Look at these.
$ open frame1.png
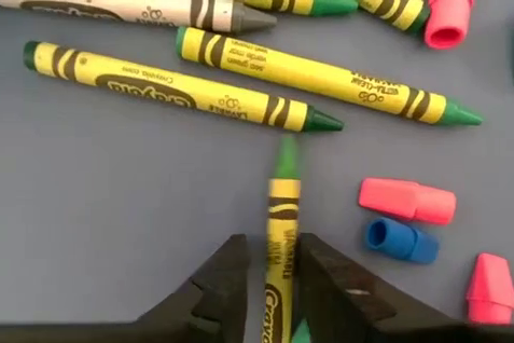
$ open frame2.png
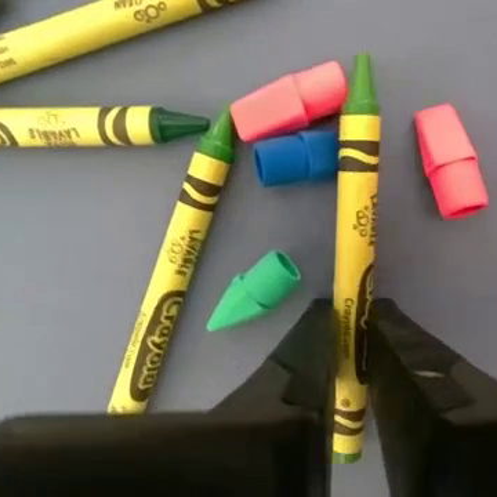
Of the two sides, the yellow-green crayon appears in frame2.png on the right.
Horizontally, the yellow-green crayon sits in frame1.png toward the left.
